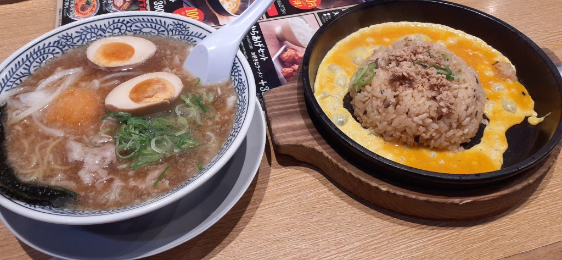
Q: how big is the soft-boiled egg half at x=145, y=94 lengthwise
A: 5.6cm
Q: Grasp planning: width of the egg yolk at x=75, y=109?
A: 3.8cm
